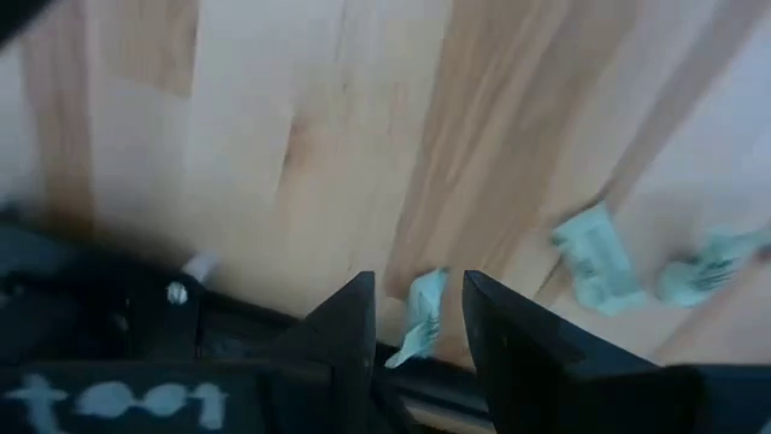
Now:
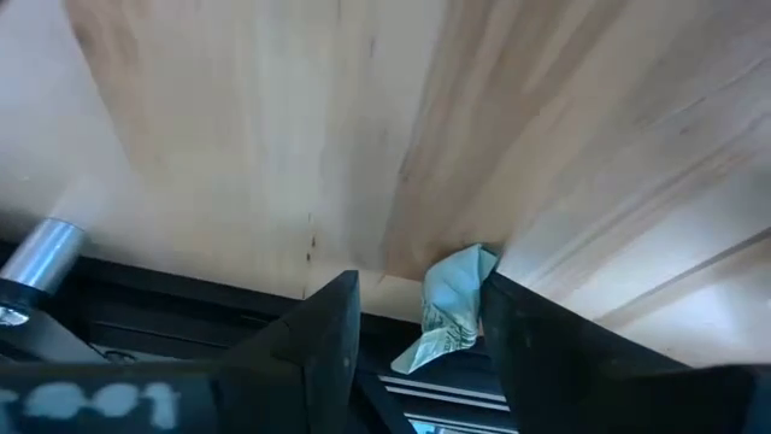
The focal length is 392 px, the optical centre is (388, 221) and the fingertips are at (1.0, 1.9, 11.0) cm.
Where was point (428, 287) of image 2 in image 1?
[411, 298]
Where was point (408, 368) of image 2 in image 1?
[396, 363]
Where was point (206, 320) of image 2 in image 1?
[266, 332]
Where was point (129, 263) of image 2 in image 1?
[227, 293]
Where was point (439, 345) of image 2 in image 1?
[417, 342]
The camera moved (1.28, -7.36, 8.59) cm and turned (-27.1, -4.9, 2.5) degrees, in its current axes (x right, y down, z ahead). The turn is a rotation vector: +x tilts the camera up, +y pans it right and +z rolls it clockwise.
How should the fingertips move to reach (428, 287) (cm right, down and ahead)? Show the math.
In image 1: (411, 298)
Lens distortion: small
Corrected for the turn = (411, 298) rotated by (27.1, 4.9, -2.5) degrees = (446, 107)
Disparity in y = 107 - 287 = -180 px
Pixels from centre = 107 - 221 = -114 px
Depth = (focal length * move down - pixels from centre * move ahead) / disparity = (392 * (-7.36) - (-114) * 8.59) / (-180) = (-2885.12 - (-979.26)) / (-180) = -1905.86 / (-180) = 10.6 cm
Right of the camera = (x - centre x) * depth / focal length = (428 - 388) * 10.6 / 392 = 1.1 cm
Down from the camera = (y - centre y) * depth / focal length = (287 - 221) * 10.6 / 392 = 1.8 cm
Offset = (right, down, depth) - fingertips = (1.1, 1.8, 10.6) - (1.0, 1.9, 11.0) = (0.1, -0.1, -0.4) cm
Is that point where the fingertips would close? yes
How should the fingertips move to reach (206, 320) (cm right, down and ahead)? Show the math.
In image 1: (266, 332)
Lens distortion: small
Corrected for the turn = (266, 332) rotated by (27.1, 4.9, -2.5) degrees = (305, 147)
Disparity in y = 147 - 320 = -173 px
Pixels from centre = 147 - 221 = -74 px
Depth = (focal length * move down - pixels from centre * move ahead) / disparity = (392 * (-7.36) - (-74) * 8.59) / (-173) = (-2885.12 - (-635.66)) / (-173) = -2249.46 / (-173) = 13.0 cm
Right of the camera = (x - centre x) * depth / focal length = (206 - 388) * 13.0 / 392 = -6.0 cm
Down from the camera = (y - centre y) * depth / focal length = (320 - 221) * 13.0 / 392 = 3.3 cm
Offset = (right, down, depth) - fingertips = (-6.0, 3.3, 13.0) - (1.0, 1.9, 11.0) = (-7.0, 1.4, 2.0) cm
Is that point where the fingertips would close? no
